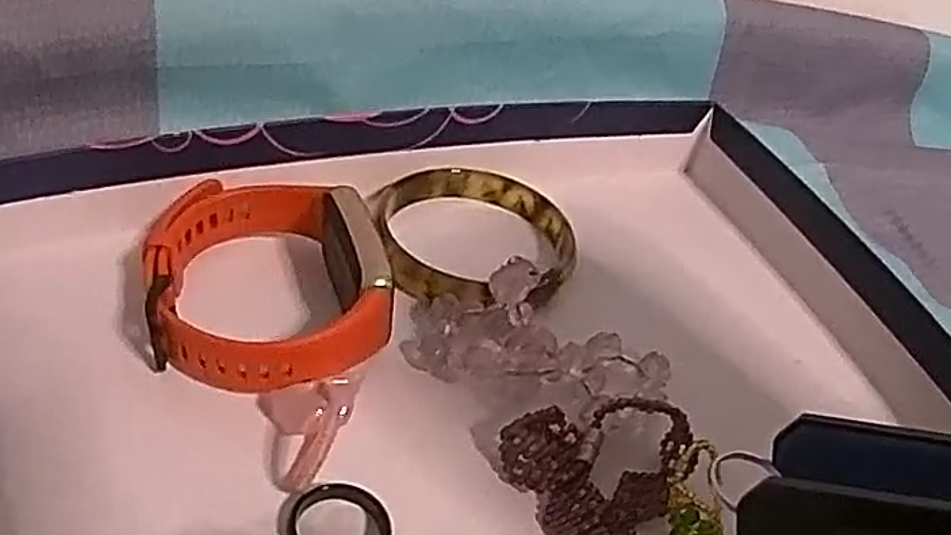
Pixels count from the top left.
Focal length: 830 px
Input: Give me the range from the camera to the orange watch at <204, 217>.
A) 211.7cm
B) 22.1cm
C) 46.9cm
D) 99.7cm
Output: B)
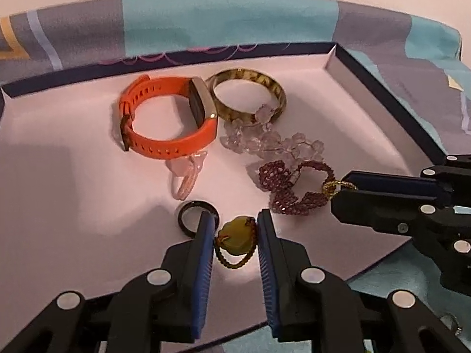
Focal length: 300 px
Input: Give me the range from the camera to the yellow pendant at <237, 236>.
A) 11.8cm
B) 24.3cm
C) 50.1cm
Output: A)
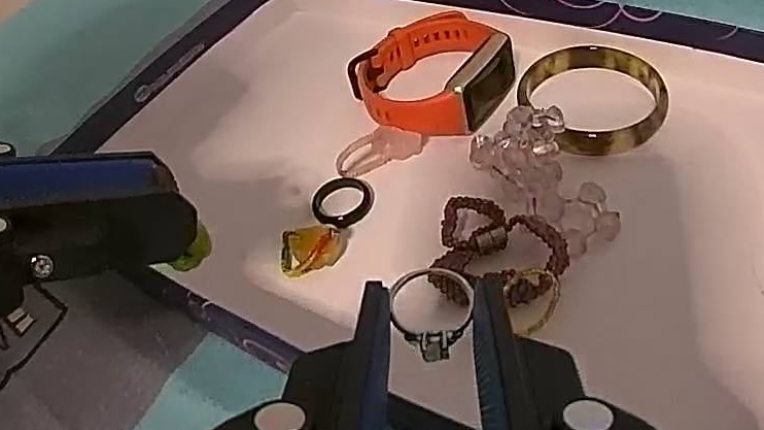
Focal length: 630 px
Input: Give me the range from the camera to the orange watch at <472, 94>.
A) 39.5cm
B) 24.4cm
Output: B)
